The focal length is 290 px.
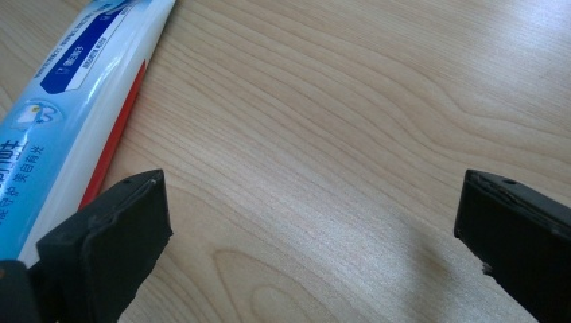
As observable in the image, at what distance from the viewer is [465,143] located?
0.130 m

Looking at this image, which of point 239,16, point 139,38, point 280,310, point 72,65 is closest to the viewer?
point 280,310

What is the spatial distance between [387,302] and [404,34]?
0.144m

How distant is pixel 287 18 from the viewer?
0.183 metres

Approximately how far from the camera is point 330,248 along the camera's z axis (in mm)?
111

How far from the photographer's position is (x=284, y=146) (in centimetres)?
13.5

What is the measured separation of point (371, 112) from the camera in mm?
142

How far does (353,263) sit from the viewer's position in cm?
10.8

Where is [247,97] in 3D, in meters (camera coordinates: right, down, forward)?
(-0.020, -0.033, 0.151)

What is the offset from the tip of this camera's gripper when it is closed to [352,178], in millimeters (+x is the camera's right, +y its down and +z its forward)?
(20, 1, 13)

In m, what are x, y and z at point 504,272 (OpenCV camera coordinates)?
(0.052, 0.026, 0.069)

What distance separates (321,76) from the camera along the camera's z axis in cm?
15.6

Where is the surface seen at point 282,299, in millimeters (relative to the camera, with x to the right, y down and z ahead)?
(-1, 49, 103)

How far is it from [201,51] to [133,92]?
0.158ft

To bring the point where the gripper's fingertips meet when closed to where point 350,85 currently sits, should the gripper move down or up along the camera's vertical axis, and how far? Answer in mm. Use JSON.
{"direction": "up", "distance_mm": 46}

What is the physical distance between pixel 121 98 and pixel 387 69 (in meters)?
0.133

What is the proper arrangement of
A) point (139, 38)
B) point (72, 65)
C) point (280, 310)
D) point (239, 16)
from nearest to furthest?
1. point (280, 310)
2. point (72, 65)
3. point (139, 38)
4. point (239, 16)

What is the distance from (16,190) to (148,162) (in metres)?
0.049

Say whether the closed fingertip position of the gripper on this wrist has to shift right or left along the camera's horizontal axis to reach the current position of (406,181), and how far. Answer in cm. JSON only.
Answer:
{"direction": "right", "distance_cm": 4.2}

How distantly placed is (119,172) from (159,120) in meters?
0.032

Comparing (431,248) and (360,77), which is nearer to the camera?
(431,248)

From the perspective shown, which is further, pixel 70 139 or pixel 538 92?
pixel 538 92

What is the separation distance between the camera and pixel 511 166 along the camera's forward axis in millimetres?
123

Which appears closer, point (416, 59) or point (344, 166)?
point (344, 166)

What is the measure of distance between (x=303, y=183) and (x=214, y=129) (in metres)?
0.052

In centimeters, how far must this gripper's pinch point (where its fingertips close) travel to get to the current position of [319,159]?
2.1

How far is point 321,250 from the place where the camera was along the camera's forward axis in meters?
0.111
